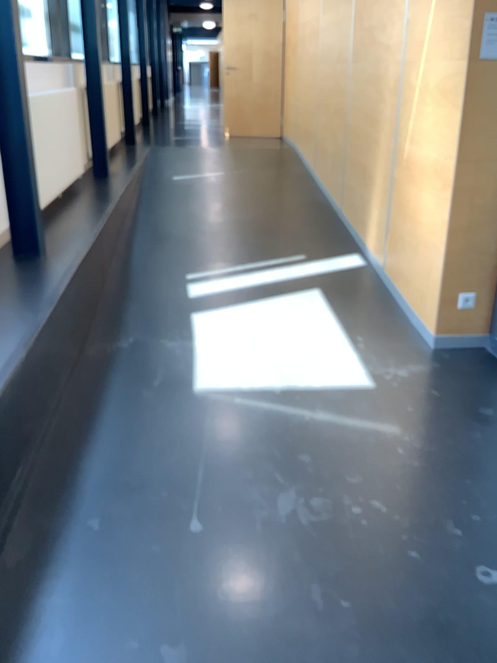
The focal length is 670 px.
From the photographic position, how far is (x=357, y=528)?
2.38 metres

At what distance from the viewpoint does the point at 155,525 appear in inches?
94.0

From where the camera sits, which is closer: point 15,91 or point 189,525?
point 189,525

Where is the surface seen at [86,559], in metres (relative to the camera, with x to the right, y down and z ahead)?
(-0.54, 0.75, 2.22)

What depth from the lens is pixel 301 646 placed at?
1887 millimetres

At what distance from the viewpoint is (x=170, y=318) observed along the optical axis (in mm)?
4254

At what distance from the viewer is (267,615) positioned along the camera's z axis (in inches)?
78.6

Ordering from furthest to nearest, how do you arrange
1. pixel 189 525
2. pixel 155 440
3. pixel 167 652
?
pixel 155 440
pixel 189 525
pixel 167 652

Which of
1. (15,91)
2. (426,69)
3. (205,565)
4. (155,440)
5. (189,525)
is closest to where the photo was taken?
(205,565)

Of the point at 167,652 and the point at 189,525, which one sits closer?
the point at 167,652

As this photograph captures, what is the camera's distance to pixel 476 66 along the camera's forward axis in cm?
340

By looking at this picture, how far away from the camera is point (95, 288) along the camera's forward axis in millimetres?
4365

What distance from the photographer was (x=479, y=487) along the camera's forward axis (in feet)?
8.60

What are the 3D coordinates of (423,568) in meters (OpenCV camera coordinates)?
(0.57, 0.77, 2.19)

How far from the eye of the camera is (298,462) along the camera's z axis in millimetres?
2780

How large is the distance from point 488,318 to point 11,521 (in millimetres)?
2822

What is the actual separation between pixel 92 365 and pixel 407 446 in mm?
1712

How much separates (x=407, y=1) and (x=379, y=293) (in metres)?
1.87

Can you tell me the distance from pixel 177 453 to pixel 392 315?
2095 millimetres

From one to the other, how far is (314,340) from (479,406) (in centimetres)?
107

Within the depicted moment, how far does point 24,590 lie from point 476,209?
2.89 meters

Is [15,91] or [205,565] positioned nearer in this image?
[205,565]

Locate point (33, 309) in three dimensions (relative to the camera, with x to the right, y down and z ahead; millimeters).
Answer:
(-988, -100, 3094)
